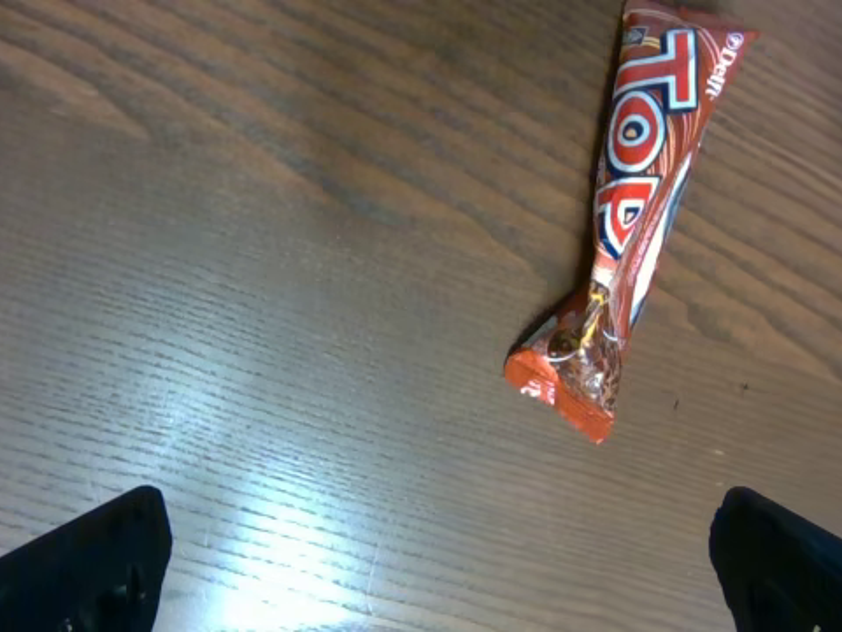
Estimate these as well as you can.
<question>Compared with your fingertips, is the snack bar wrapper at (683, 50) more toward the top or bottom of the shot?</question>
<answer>Top.</answer>
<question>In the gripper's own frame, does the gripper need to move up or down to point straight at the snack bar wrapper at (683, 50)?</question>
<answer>Up.</answer>
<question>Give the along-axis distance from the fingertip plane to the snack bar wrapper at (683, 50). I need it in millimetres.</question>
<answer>Roughly 164 mm.</answer>
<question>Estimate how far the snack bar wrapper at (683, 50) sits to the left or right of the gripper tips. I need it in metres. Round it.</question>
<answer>0.09 m to the right.</answer>
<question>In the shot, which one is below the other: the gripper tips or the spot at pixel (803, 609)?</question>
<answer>The spot at pixel (803, 609).</answer>
